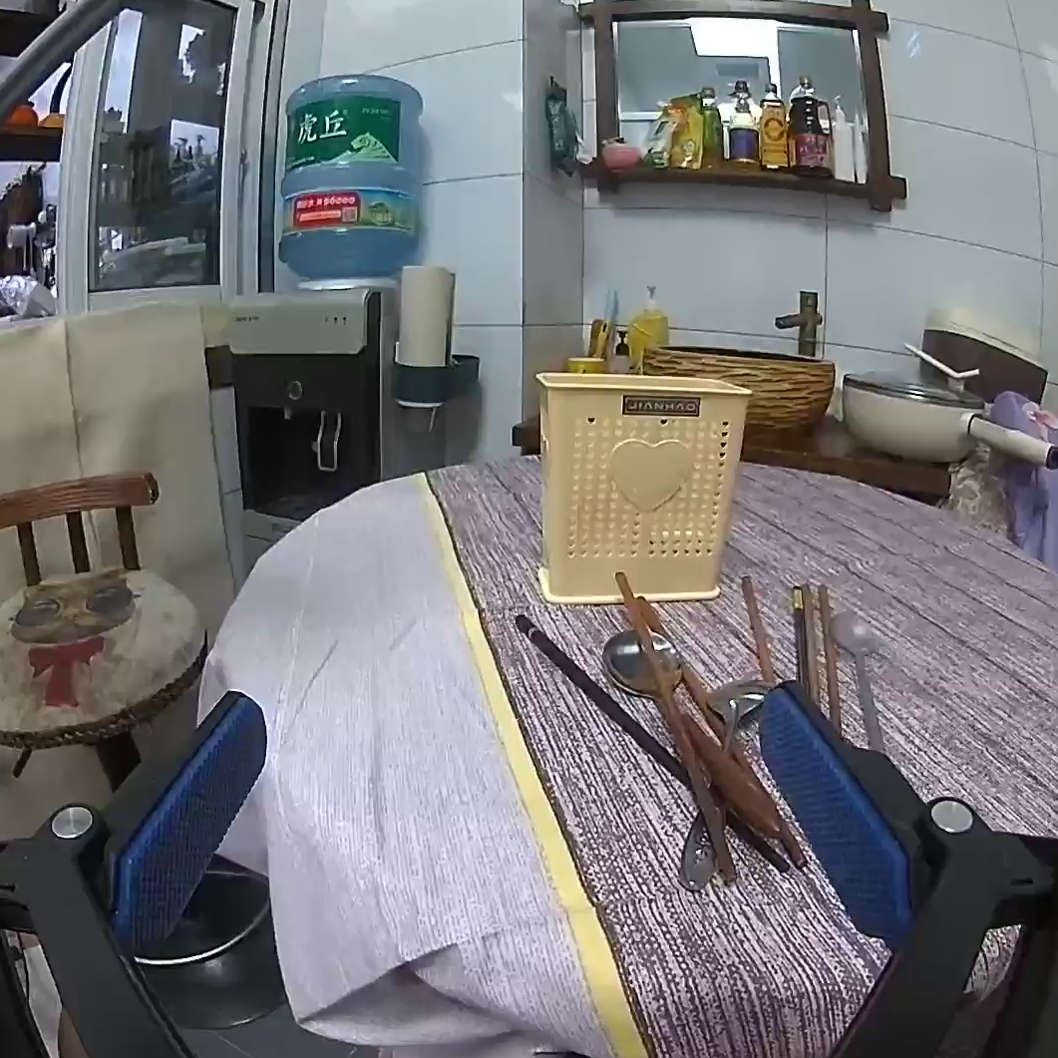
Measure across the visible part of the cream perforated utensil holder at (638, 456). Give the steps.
True span ~ 13.3 cm
Edge pixels: (542, 488), (733, 488)
Apparent span = 733 - 542 = 191 px
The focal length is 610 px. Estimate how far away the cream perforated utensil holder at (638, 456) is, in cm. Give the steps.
Depth = focal length * true span / apparent span = 610 * 13.3 / 191 = 42.5 cm
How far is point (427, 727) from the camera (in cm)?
29.4
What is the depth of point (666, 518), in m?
0.410
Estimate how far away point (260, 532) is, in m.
1.106
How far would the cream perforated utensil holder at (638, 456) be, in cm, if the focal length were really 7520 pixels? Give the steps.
Depth = focal length * true span / apparent span = 7520 * 13.3 / 191 = 523.6 cm
